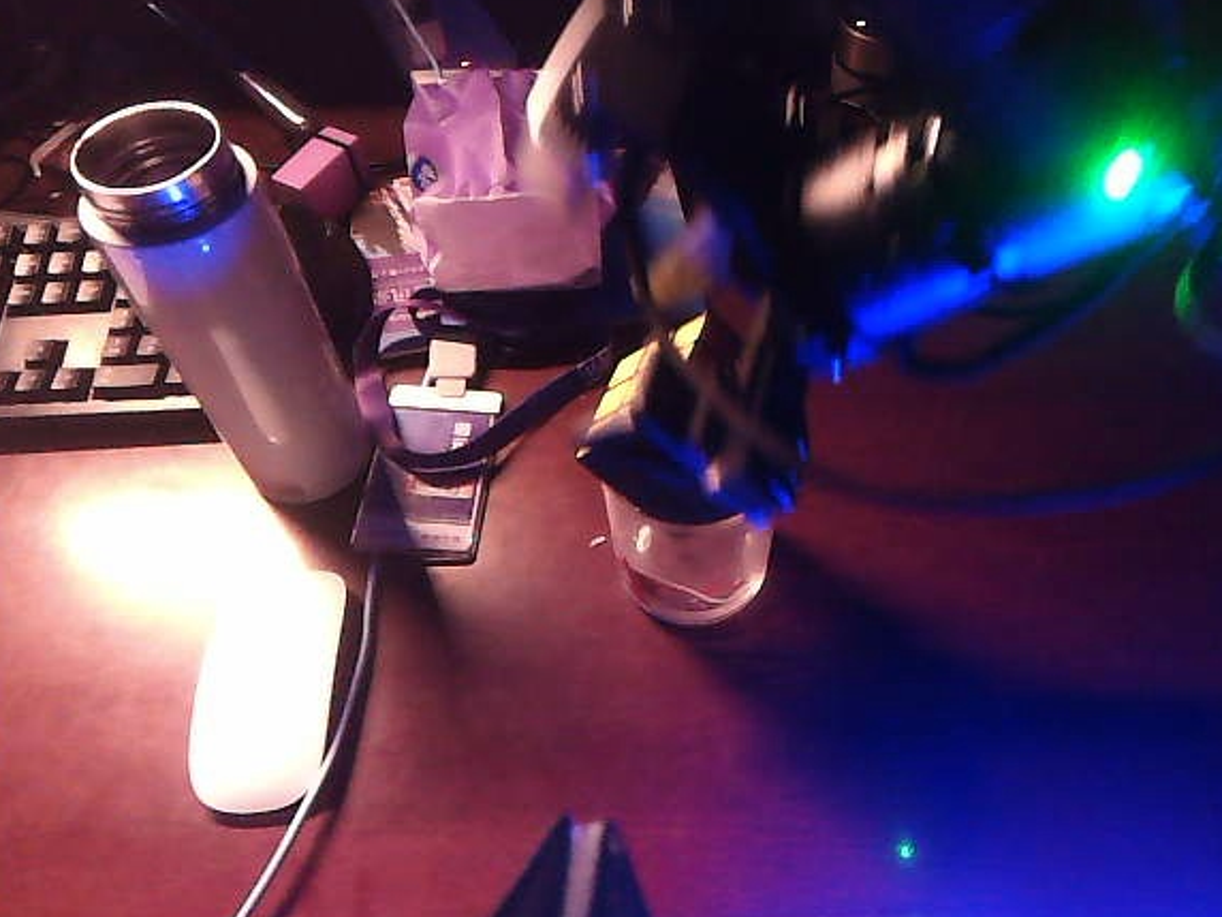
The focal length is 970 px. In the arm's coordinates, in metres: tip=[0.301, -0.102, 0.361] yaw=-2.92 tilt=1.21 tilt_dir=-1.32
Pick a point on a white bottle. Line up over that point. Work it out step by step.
White bottle: pixel (225, 296)
Where the gripper would land: below the picture
Offset right in the picture ≈ -0.189 m
Offset up in the picture ≈ 0.264 m
Picture right, in the arm's axes = (cos(yaw), sin(yaw)) = (cos(-2.92), sin(-2.92)) = (-0.976, -0.220)
Picture up, in the arm's axes = (-sin(yaw), cos(yaw)) = (0.220, -0.976)
Move = offset right × picture right + offset up × picture up = -0.189 × (-0.976, -0.220) + 0.264 × (0.220, -0.976) = (0.243, -0.216) m
Target = tip + move = (0.301, -0.102) + (0.243, -0.216) = (0.544, -0.318) m
Length of the move = √(0.243² + (-0.216)²) = 0.325 m
Lined up before moving (within 0.02 m)? 0.325 ≥ 0.02, so no
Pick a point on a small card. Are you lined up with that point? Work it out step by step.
Small card: pixel (430, 490)
Where the gripper would land: below the picture
Offset right in the picture ≈ -0.143 m
Offset up in the picture ≈ 0.273 m
Picture right, in the arm's axes = (cos(yaw), sin(yaw)) = (cos(-2.92), sin(-2.92)) = (-0.976, -0.220)
Picture up, in the arm's axes = (-sin(yaw), cos(yaw)) = (0.220, -0.976)
Move = offset right × picture right + offset up × picture up = -0.143 × (-0.976, -0.220) + 0.273 × (0.220, -0.976) = (0.200, -0.235) m
Target = tip + move = (0.301, -0.102) + (0.200, -0.235) = (0.501, -0.337) m
Length of the move = √(0.200² + (-0.235)²) = 0.309 m
Lined up (within 0.02 m)? 0.309 ≥ 0.02, so no
